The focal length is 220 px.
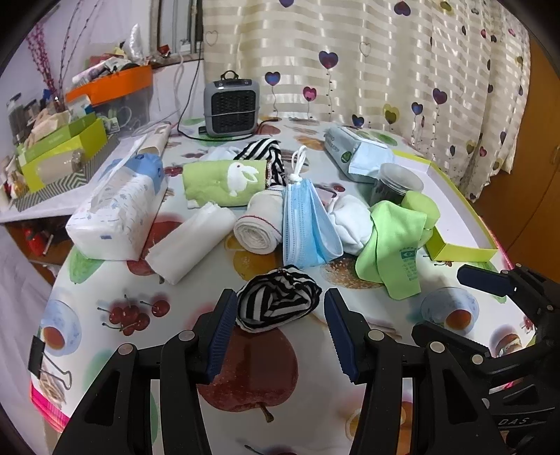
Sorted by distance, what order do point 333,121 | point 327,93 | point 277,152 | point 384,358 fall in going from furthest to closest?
point 333,121
point 327,93
point 277,152
point 384,358

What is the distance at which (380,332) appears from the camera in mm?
76

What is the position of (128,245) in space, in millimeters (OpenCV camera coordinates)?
(-153, 8, 181)

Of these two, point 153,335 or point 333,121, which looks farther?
point 333,121

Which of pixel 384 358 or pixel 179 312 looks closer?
pixel 384 358

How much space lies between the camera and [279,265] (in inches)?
8.44

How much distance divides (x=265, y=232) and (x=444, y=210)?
1.142 feet

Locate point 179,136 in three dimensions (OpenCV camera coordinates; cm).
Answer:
(-24.3, -24.8, 44.5)

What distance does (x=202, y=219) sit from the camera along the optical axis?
0.218 m

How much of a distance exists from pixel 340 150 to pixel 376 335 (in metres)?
0.348

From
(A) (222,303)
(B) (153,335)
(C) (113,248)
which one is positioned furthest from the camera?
(C) (113,248)

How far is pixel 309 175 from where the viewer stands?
0.336m

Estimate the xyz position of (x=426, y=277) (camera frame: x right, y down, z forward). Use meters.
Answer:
(0.177, 0.047, 0.213)

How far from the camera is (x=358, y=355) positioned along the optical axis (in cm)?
6.9

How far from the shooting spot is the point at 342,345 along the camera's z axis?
0.271 ft

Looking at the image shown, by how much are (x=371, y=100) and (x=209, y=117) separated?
21.05 inches

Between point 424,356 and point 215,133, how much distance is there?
0.490 m

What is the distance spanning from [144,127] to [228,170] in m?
0.542

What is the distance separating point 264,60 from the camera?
46.2 centimetres

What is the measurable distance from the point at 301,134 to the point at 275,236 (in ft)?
1.250

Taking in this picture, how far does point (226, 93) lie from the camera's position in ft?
1.153

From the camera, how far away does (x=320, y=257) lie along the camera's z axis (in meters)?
0.197

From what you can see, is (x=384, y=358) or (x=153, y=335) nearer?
(x=384, y=358)
